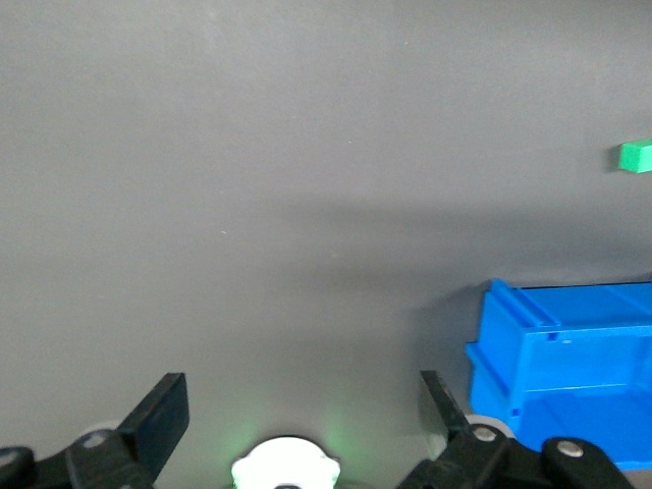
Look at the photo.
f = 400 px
Let me know whether the point at (562, 26) is farther from the camera than 82 centimetres. No.
What's the distance to the green cube from the camera position? [centimeters] Just the number. Not visible? Then just say "NOT_FOUND". 53.2
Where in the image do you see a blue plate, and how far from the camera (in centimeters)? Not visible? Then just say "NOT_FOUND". NOT_FOUND
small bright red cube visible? No.
